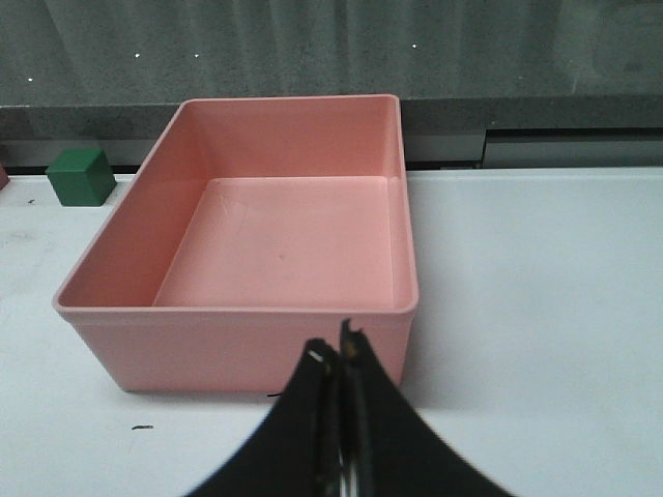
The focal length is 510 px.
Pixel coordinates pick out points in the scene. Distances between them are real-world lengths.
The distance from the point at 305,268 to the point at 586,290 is 0.256 m.
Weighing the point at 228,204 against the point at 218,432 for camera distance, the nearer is the point at 218,432.
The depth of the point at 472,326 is 0.434 m.
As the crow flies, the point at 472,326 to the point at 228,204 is 0.301 m.
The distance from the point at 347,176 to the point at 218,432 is 0.339 m.
